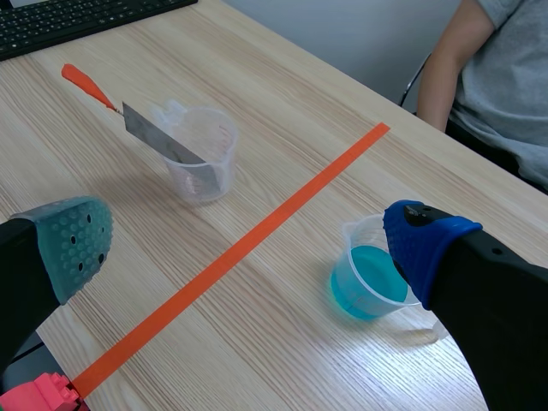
How far off is point (157,42) from whoever took this picture? Report lengths in centimeters. Round it. Leave out the unit. 62
How far back from the lens is point (245,193)? Report lengths in centimeters. Round it. Leave out the unit. 44
Estimate, in the real 3D scene, the distance from point (171,234) to point (28,119). Report lengths in centimeters. Round it. Leave out the unit. 29
